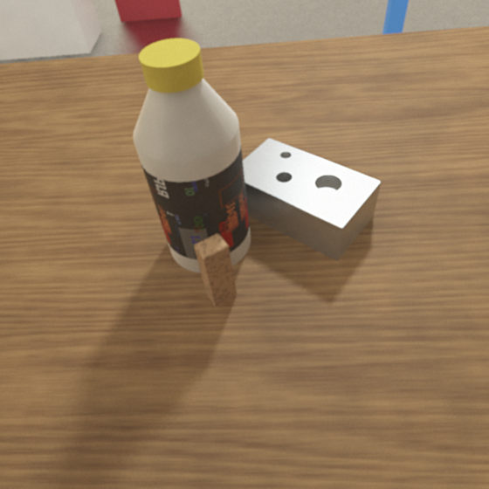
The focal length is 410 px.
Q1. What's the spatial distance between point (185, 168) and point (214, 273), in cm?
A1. About 6.5 cm.

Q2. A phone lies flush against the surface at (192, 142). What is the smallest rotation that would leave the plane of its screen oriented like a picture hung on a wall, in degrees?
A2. About 31°.

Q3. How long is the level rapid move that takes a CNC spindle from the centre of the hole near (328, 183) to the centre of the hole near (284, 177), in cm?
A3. About 3.2 cm.

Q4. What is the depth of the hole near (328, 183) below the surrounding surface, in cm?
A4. About 0.7 cm.

